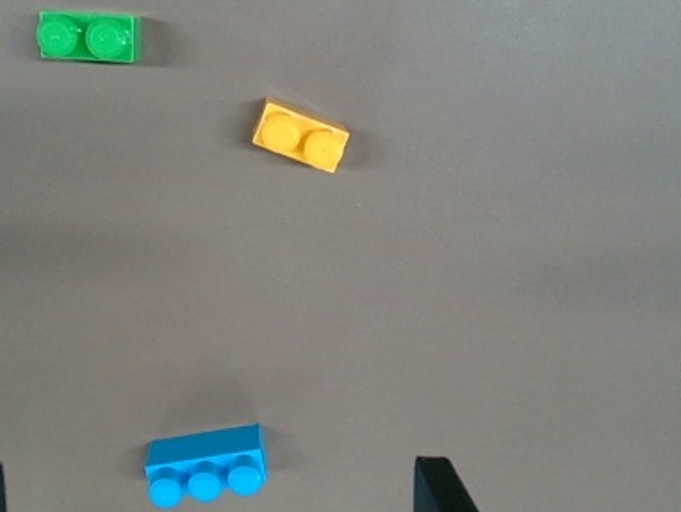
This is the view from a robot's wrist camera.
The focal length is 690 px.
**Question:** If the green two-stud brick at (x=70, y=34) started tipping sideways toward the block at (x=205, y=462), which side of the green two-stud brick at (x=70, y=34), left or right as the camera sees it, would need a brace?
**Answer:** right

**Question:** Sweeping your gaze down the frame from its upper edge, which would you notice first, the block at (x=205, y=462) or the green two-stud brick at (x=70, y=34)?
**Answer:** the green two-stud brick

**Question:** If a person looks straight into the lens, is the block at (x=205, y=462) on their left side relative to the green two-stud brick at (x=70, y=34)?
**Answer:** yes

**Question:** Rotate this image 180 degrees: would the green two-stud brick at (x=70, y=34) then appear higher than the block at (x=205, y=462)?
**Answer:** no

